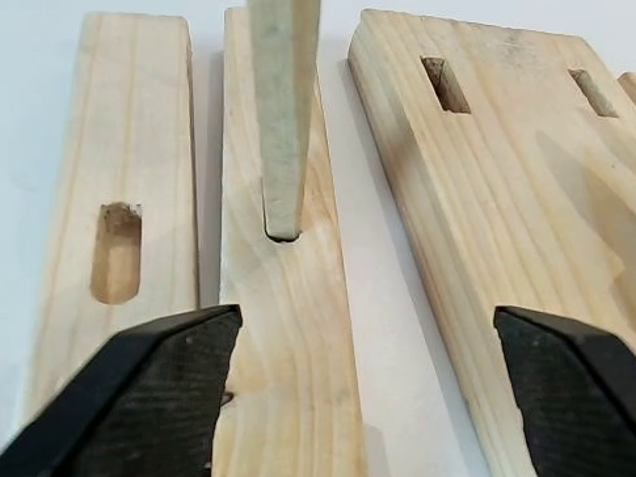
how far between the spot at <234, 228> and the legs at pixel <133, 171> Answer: 0.038 meters
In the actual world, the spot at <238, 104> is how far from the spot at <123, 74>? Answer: 0.041 meters
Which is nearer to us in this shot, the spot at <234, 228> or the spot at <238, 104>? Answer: the spot at <234, 228>
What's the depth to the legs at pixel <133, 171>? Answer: 0.138 meters
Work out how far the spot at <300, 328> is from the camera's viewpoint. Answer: 0.112 meters
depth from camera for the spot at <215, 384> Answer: 0.083 meters
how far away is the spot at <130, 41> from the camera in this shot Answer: 0.175 meters
